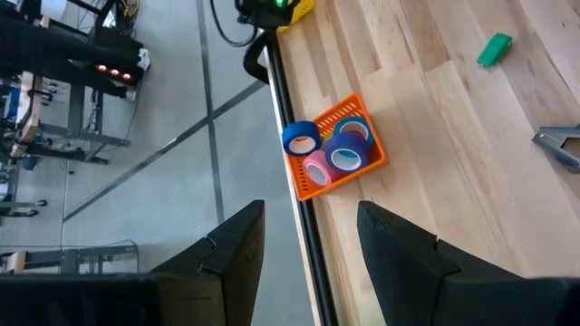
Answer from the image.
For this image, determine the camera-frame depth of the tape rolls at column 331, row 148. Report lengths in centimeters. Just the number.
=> 41.1
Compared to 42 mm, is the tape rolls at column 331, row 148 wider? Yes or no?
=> Yes
